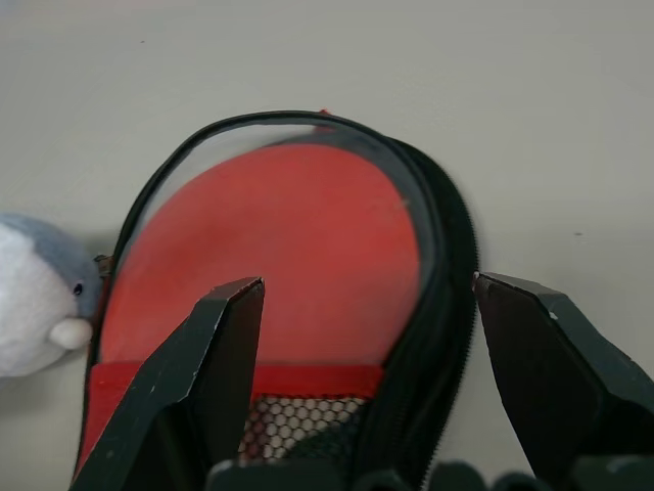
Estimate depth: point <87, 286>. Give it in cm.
19.7
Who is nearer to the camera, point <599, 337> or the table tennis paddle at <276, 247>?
point <599, 337>
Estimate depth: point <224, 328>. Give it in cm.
7.2
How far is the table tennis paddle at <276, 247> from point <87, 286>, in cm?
10.1
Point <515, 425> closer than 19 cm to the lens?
yes
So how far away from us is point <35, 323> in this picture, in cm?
18.0
